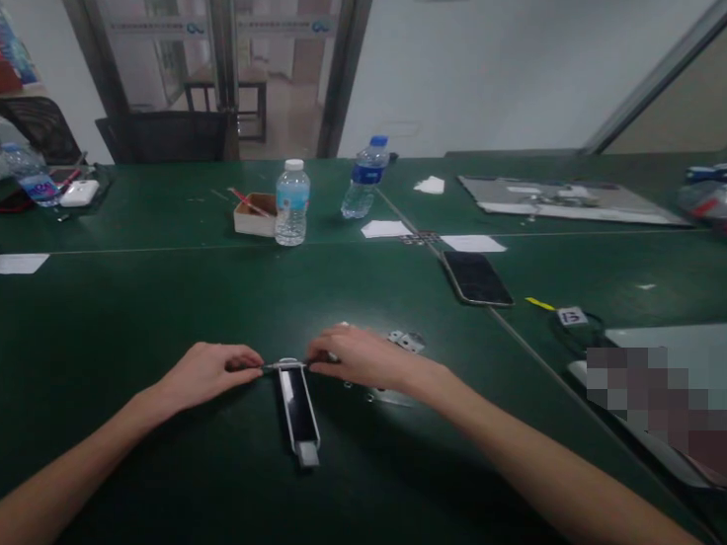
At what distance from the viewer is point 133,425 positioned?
0.242 metres

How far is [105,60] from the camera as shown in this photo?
1665 millimetres

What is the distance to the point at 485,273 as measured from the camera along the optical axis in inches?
26.40

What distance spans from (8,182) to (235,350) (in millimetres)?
1085

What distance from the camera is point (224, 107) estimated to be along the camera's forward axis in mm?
2147

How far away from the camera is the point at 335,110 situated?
2.548 metres

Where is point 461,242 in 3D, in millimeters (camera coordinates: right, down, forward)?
(188, -86, 767)

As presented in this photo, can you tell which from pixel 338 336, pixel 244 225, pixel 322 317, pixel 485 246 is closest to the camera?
pixel 338 336

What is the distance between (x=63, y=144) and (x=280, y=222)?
1.359 metres

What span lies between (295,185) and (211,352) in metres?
0.394

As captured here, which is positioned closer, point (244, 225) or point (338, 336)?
point (338, 336)

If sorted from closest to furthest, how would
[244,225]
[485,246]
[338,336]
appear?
[338,336], [244,225], [485,246]

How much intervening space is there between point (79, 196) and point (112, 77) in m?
2.233

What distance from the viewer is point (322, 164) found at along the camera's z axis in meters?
0.959

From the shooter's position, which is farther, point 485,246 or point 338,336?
point 485,246

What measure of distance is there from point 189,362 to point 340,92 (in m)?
2.917

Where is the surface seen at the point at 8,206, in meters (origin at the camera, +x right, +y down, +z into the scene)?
(-0.924, -0.234, 0.575)

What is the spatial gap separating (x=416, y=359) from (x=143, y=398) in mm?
271

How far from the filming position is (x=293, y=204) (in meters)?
0.562

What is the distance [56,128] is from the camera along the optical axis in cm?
100.9

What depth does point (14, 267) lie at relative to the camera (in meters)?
0.420

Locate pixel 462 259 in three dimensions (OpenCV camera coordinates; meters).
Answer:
(0.174, -0.034, 0.702)
